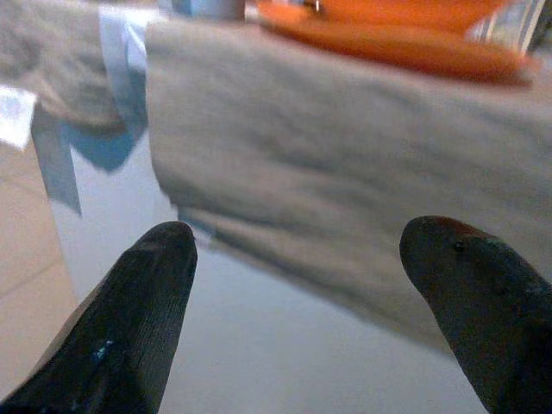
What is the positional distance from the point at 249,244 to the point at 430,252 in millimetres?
226

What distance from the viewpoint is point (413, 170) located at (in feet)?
0.666

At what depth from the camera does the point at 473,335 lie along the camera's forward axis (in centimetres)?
7.3

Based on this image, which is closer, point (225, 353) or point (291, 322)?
point (291, 322)

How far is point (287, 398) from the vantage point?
41.2cm

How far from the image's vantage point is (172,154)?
277 millimetres

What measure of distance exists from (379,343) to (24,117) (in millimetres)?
393

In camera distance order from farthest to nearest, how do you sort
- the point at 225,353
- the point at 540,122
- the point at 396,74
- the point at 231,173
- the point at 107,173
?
the point at 225,353, the point at 107,173, the point at 231,173, the point at 396,74, the point at 540,122

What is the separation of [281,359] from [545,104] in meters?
0.328

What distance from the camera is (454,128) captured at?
184 mm

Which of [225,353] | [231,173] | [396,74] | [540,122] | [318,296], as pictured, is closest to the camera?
[540,122]

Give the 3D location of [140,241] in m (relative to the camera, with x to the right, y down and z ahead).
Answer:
(-0.032, 0.009, 0.084)

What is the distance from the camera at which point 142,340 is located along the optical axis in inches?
2.47

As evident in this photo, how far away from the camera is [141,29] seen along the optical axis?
249 millimetres

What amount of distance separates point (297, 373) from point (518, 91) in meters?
0.330

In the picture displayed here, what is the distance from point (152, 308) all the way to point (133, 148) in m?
0.300

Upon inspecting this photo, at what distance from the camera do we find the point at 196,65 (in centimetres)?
23.7

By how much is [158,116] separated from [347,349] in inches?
10.29

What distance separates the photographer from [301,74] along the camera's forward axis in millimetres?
209

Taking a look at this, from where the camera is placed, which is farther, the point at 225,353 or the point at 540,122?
the point at 225,353

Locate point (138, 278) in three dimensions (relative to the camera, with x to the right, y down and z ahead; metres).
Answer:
(-0.027, 0.015, 0.068)

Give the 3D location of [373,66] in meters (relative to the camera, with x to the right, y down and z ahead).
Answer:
(0.057, -0.078, 0.198)

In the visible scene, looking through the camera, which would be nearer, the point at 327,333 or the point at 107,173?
the point at 327,333
